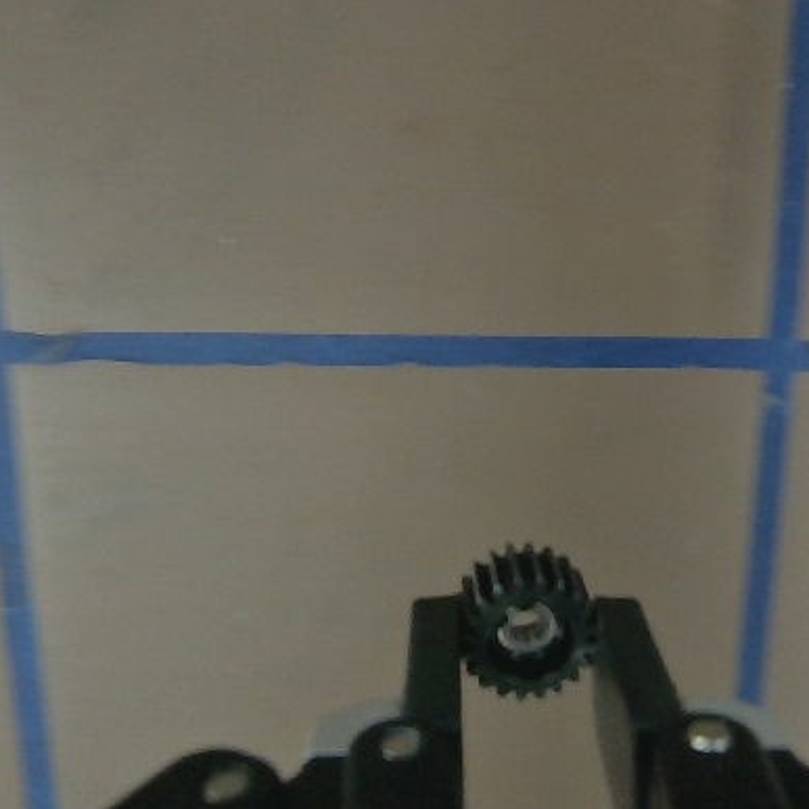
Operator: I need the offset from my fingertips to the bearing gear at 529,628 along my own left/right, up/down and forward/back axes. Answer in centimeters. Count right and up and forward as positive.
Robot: 0.0, 0.9, -0.8
